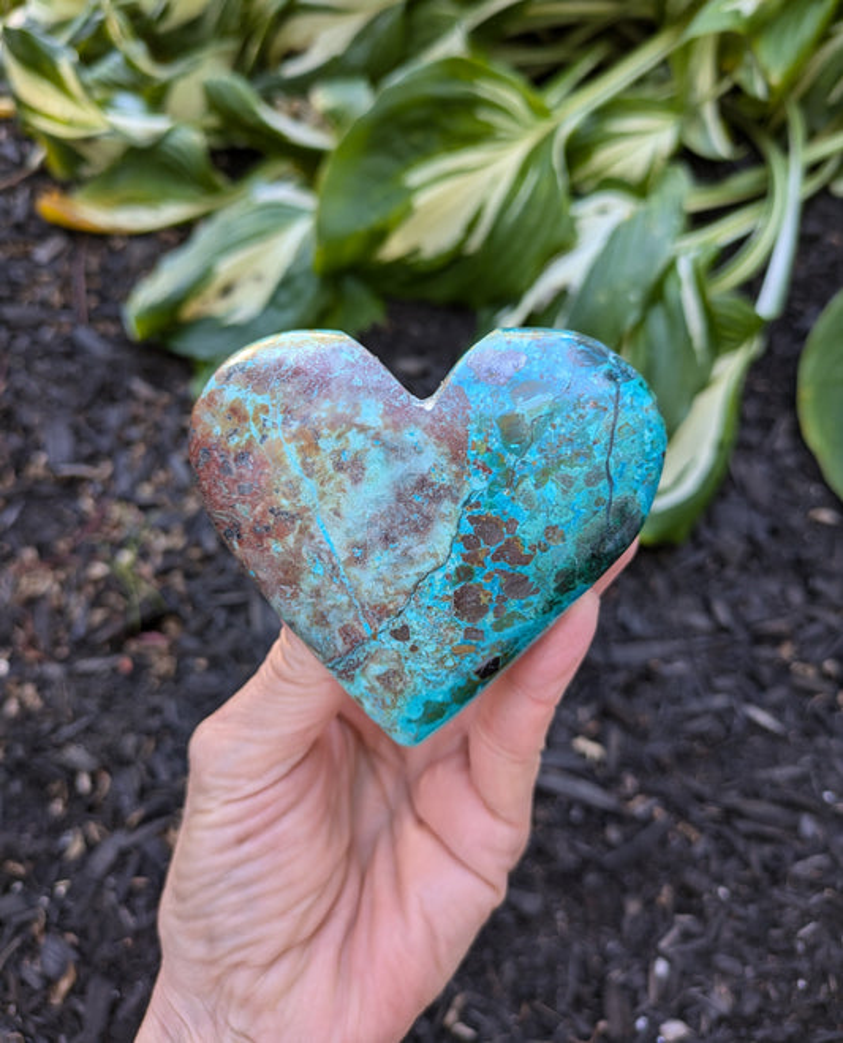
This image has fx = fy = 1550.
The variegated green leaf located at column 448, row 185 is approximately 120 millimetres in width.
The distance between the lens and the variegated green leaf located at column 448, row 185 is 744 millimetres.
